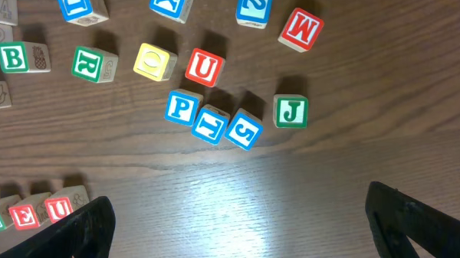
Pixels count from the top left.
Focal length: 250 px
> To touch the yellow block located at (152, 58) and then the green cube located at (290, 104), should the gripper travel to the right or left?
right
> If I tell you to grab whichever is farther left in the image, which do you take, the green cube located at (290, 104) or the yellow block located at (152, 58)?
the yellow block
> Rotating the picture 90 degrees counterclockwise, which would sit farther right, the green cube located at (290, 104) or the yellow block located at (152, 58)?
the green cube
